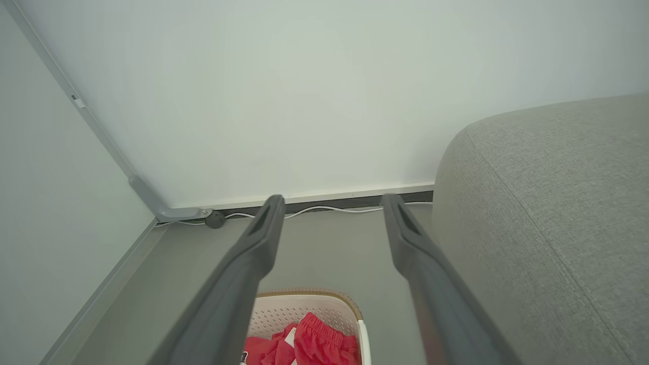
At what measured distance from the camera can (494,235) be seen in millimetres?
279

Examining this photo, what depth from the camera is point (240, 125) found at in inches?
24.86

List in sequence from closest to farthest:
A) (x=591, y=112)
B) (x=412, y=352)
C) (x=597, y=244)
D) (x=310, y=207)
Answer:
(x=597, y=244)
(x=591, y=112)
(x=412, y=352)
(x=310, y=207)

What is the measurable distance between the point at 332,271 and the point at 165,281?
460mm

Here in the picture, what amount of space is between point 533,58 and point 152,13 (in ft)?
2.529

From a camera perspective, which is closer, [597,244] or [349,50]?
[597,244]

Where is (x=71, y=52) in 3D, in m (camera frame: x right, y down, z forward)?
(-0.582, -0.294, 0.544)

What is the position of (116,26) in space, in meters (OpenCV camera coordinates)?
(-0.441, -0.328, 0.509)

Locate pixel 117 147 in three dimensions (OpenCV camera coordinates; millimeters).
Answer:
(-585, -94, 692)

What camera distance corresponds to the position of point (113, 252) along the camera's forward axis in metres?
0.650

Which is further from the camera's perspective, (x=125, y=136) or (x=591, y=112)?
(x=125, y=136)

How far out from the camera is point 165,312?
1.935 ft

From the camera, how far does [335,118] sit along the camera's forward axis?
0.599m

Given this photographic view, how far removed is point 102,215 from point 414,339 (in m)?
0.790

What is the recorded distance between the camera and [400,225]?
9.3 cm

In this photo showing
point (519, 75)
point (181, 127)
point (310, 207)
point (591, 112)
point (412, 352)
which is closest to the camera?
point (591, 112)

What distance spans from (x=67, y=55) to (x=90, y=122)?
6.37 inches

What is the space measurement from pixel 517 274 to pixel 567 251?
4.8cm

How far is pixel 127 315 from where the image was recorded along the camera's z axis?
1.983ft

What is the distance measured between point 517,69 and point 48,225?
1047mm

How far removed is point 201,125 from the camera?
2.093 feet

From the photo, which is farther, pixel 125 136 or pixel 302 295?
pixel 125 136

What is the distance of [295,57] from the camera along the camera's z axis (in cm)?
52.4
